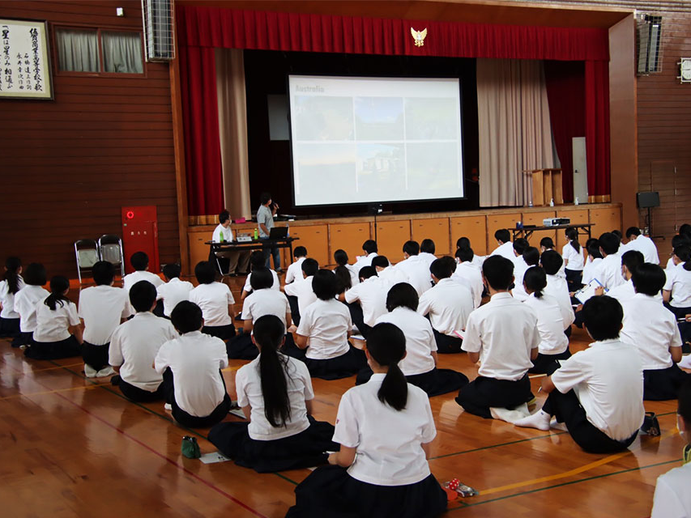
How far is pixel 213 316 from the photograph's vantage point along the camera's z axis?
5.75m

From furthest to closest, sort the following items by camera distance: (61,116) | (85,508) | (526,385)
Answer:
(61,116) → (526,385) → (85,508)

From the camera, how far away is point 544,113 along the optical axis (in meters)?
14.6

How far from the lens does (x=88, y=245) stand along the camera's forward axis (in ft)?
32.9

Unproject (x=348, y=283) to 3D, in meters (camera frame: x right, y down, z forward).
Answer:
(0.03, 0.22, 6.18)

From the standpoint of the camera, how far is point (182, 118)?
10.6m

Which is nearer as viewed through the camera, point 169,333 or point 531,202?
point 169,333

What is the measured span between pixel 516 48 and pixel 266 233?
5912 millimetres

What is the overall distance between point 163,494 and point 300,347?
1.88 m

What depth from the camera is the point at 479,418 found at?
3907 mm

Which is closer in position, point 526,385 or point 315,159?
point 526,385

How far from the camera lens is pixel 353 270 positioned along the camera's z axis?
666 cm

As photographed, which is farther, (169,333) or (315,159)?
(315,159)

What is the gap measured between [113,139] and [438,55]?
556 centimetres

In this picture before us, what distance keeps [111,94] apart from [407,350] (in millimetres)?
7583

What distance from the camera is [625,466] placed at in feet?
10.2

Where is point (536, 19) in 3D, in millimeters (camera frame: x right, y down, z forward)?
(3417, -4279, 12400)

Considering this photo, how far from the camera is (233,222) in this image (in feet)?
36.9

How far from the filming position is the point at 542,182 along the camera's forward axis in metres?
13.5

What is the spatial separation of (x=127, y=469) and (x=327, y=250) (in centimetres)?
804

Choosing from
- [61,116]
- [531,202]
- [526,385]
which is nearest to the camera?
[526,385]

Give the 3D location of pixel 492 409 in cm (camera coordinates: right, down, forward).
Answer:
(82, 84, 388)

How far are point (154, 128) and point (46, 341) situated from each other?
5314mm
